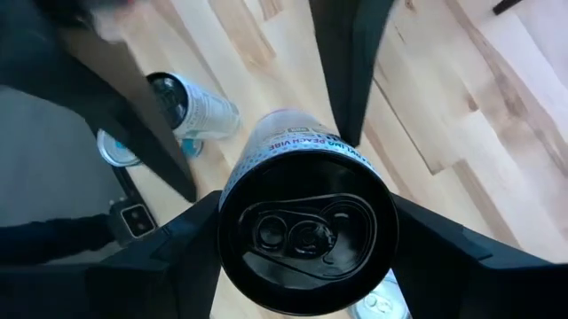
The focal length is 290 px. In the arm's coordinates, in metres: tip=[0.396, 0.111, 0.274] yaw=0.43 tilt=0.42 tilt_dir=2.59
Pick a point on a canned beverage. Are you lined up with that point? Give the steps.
Canned beverage: pixel (302, 221)
Spot straight below the gripper: (310, 207)
Offset right in the image ~ 0.001 m
Offset up in the image ~ 0.000 m
Image right, in the arm's axes = (cos(yaw), sin(yaw)) = (cos(0.43), sin(0.43)) = (0.909, 0.417)
Image up, in the arm's axes = (-sin(yaw), cos(yaw)) = (-0.417, 0.909)
Move = offset right * image right + offset up * image up = 0.001 * (0.909, 0.417) + 0.000 * (-0.417, 0.909) = (0.001, 0.000) m
Goal = tip + move = (0.396, 0.111) + (0.001, 0.000) = (0.397, 0.111) m
Length of the move = sqrt(0.001**2 + 0.000**2) = 0.001 m
Lined up (within 0.02 m)? 0.001 < 0.02, so yes
